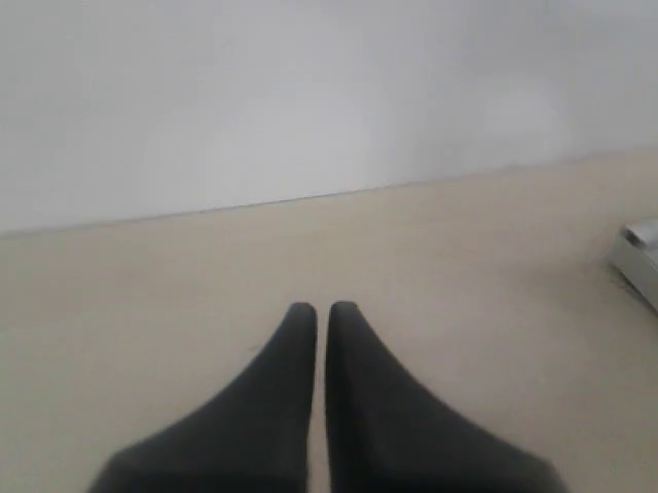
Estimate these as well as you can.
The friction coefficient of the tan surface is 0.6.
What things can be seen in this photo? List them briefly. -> Dark gripper fingers, a tan surface, a pale wall, a greyish object at the right edge
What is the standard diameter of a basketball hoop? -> A standard basketball hoop is 18 inches, or about 46 cm, across.
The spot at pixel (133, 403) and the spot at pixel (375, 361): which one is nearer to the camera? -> the spot at pixel (375, 361)
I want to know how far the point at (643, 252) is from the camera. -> roughly 47.3 cm
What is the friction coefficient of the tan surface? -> 0.6
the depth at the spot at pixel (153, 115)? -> roughly 41.8 cm
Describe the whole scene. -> Two dark, tapered gripper fingers point into view from the bottom, over a mostly bare tan surface. A plain whitish wall or backdrop fills the top, and part of a light grey object shows at the right edge. The picture is rather blurry.
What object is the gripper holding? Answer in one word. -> Nothing
